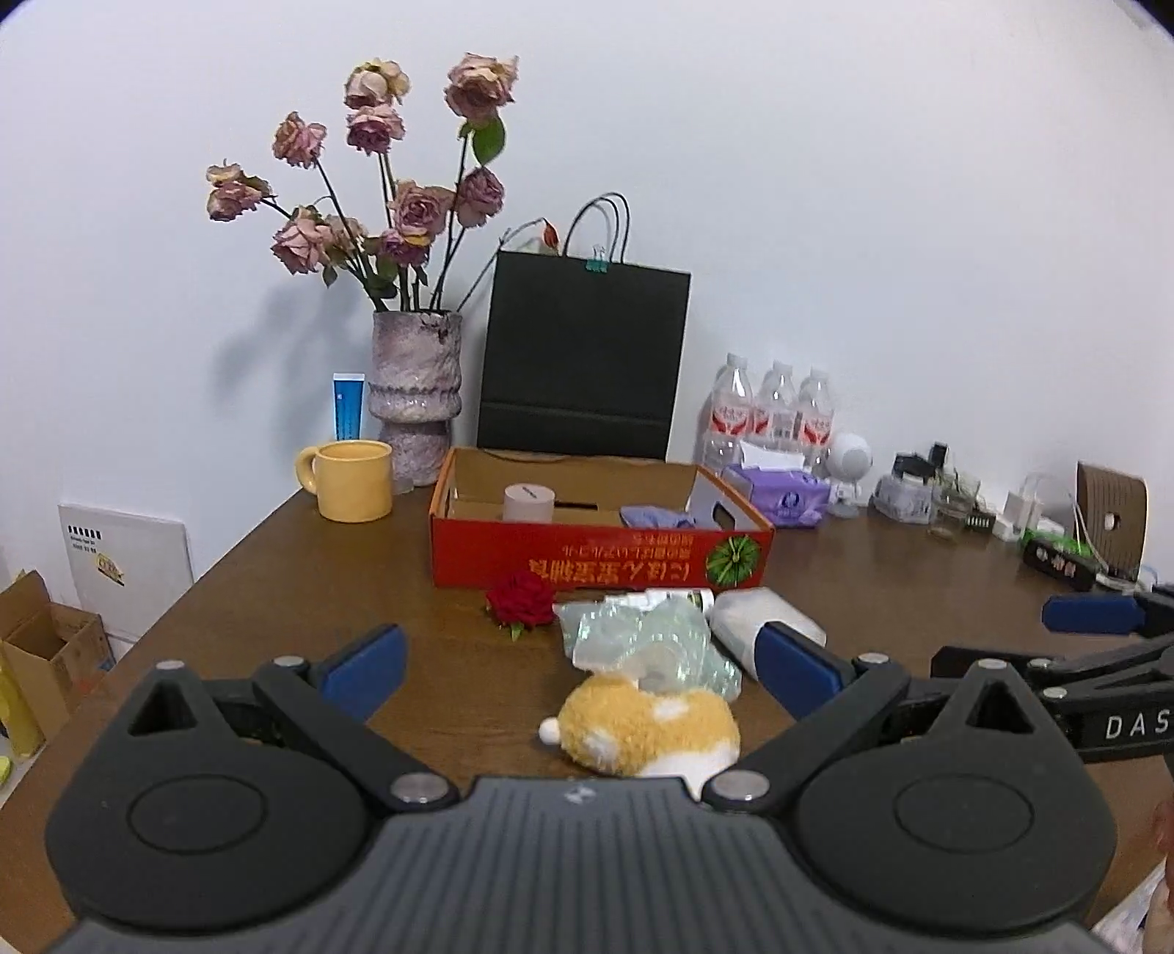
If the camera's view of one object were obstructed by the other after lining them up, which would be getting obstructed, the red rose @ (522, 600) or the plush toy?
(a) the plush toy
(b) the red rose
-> b
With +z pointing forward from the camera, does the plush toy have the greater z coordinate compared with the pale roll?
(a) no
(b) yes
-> a
